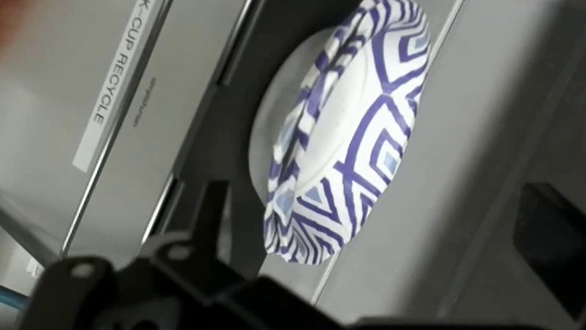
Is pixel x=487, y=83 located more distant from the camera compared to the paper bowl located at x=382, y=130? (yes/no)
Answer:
yes
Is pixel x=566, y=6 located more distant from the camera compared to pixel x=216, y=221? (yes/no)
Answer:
yes
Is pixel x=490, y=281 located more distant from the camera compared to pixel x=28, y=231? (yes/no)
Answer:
yes
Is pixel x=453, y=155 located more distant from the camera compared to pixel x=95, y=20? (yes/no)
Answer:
yes
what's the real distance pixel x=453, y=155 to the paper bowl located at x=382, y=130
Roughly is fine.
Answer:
around 263 mm
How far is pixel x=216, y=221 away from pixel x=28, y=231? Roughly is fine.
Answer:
around 207 mm
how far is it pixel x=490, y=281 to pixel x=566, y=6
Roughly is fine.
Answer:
around 229 mm
